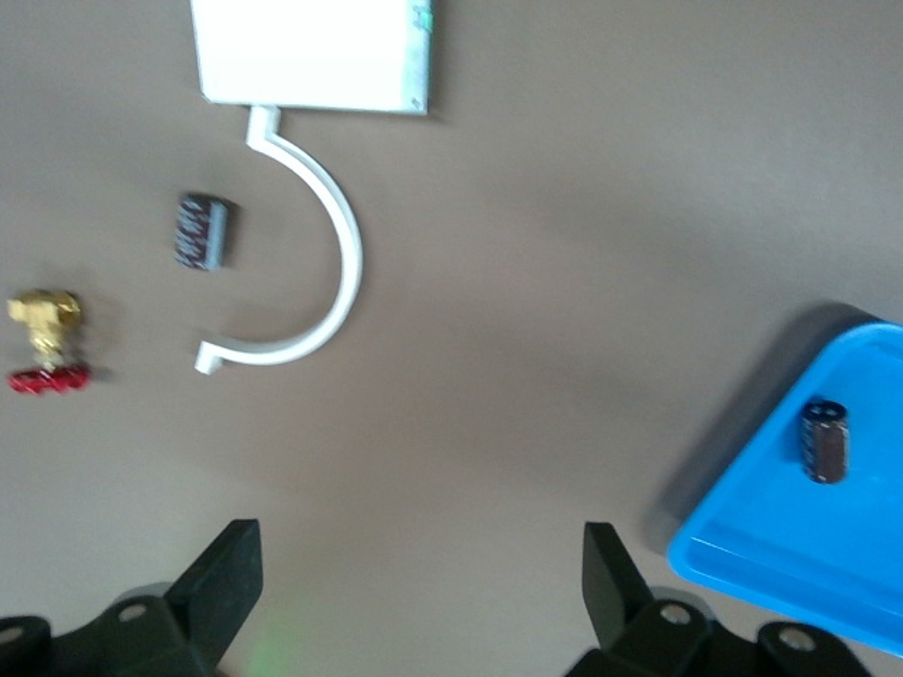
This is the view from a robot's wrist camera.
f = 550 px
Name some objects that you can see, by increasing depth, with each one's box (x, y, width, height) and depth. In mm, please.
white box: [192, 0, 240, 114], 303 mm
white curved hook: [195, 106, 168, 268], 339 mm
black capacitor: [175, 193, 56, 78], 358 mm
brass valve: [8, 291, 74, 80], 398 mm
black capacitor: [801, 401, 48, 83], 405 mm
blue plastic tray: [669, 323, 234, 333], 489 mm

